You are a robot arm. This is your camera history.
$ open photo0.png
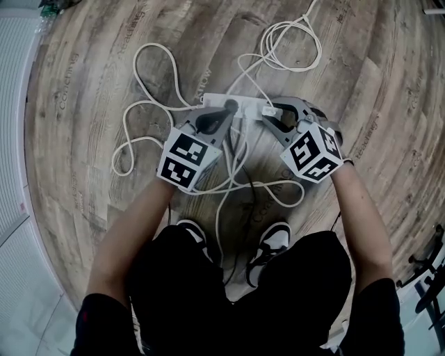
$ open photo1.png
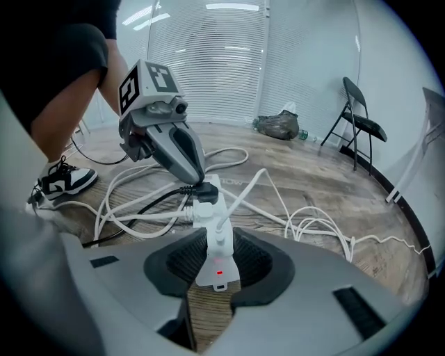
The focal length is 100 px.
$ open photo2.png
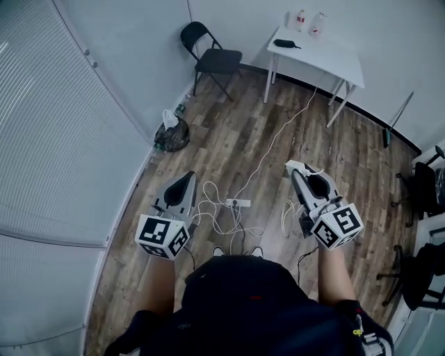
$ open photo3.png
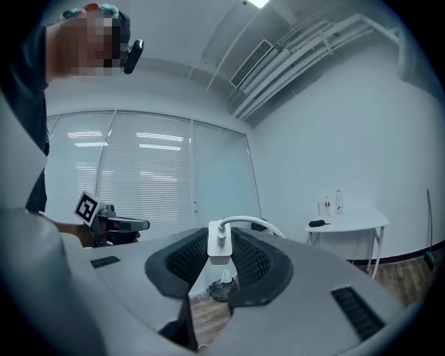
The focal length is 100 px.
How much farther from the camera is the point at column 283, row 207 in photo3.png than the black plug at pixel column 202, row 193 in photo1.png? 1417 mm.
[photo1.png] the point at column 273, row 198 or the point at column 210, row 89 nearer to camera The point at column 273, row 198.
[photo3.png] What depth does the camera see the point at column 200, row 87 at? About 1809 mm.
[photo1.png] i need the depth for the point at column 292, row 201 About 231 mm.
